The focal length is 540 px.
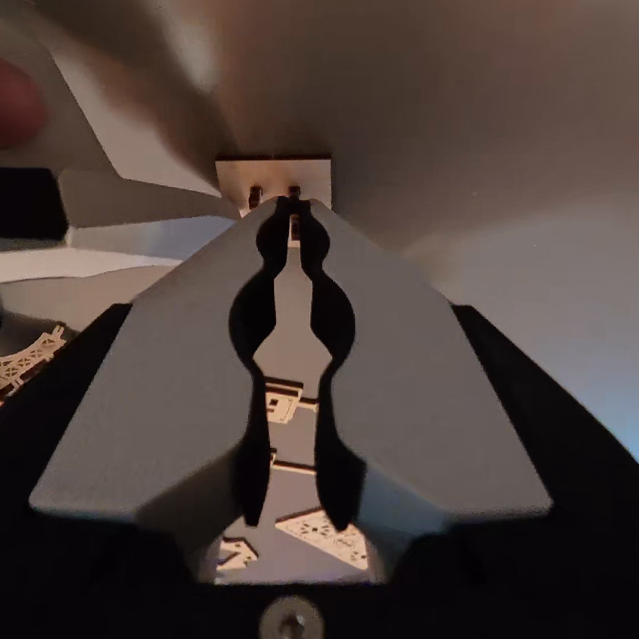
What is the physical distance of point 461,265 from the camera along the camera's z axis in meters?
0.175

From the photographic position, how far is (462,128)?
13.7 centimetres

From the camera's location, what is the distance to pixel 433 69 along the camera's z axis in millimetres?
125

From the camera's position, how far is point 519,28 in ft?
0.385

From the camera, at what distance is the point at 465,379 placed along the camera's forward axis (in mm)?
85

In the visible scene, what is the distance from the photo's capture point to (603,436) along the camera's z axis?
78 mm

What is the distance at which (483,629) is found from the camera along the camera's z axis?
54mm

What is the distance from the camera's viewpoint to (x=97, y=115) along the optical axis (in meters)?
0.135
